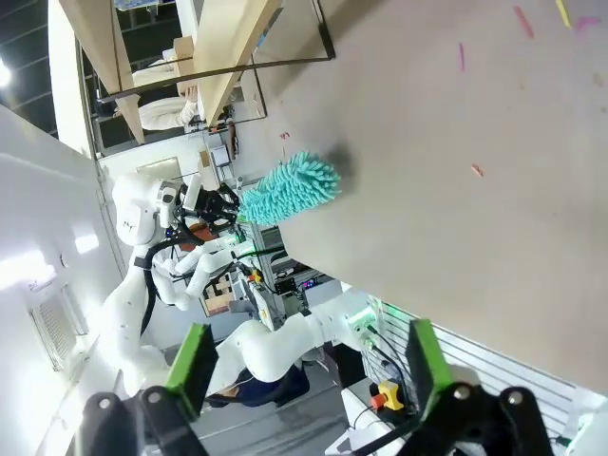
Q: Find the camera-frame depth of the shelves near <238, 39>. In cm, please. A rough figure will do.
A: 39
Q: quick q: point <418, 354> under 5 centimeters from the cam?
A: No.
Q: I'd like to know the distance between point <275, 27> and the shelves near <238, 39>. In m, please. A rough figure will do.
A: 0.33
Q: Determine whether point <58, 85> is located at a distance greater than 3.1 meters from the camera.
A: Yes.
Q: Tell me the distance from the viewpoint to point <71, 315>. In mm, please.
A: 2930
